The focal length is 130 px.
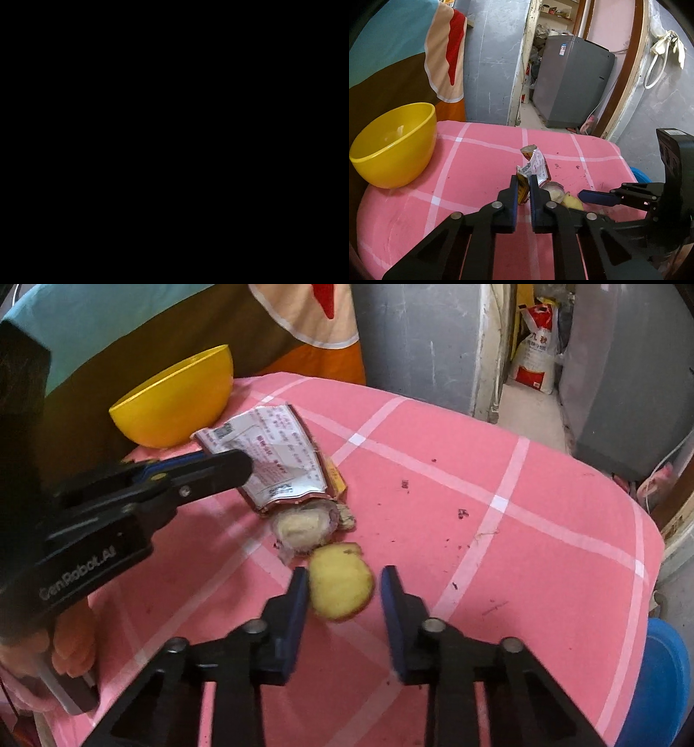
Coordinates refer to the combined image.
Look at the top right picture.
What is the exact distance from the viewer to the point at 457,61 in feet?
0.950

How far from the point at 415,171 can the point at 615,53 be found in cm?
139.9

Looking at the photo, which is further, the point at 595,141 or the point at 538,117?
the point at 538,117

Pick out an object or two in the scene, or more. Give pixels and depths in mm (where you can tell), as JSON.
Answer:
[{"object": "yellow bowl", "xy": [395, 147]}, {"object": "torn snack wrapper", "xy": [535, 166], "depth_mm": 126}, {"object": "pink checked desk", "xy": [478, 163], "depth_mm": 164}]

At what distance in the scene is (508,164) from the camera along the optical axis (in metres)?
0.177

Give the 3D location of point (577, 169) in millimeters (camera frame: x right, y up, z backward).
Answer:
(89, -39, -198)

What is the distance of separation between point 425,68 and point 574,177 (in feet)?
1.113

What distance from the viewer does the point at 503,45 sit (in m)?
0.400

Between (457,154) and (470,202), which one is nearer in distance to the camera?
(470,202)

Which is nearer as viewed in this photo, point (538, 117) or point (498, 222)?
point (498, 222)

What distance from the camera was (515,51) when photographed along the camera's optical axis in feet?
1.394

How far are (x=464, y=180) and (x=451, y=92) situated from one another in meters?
0.295

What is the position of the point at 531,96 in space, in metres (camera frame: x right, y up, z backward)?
(0.113, 0.575, -1.488)

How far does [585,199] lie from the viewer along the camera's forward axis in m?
0.152

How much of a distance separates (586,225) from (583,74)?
1080mm

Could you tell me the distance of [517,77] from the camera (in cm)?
51.1

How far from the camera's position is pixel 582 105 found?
103.8 centimetres

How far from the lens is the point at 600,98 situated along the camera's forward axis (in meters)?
1.004
